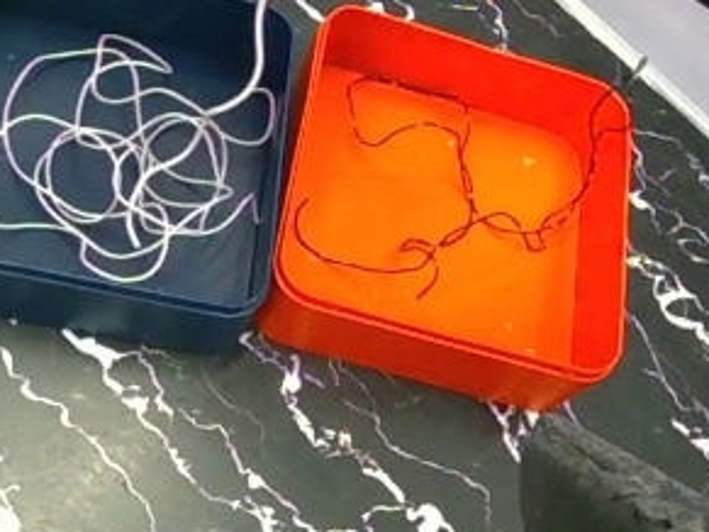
The surface at 305,433 is at a depth of 53.6 centimeters.
The surface at 546,201 sits 64.2 centimeters from the camera.
A string stretched from the surface at 35,272 to the surface at 615,296 would measure 29.7 centimeters.
From where the picture was taken, the surface at 32,442 is about 48.9 centimeters away.
The distance of the surface at 559,118 from the surface at 546,201 is about 5.1 centimeters.
The camera is separated from the surface at 673,362 by 62.8 centimeters.
When the surface at 35,272 and the surface at 559,118 are compared by camera distance, the farther is the surface at 559,118.
The surface at 305,433 and the surface at 673,362 sit about 22.9 centimeters from each other.
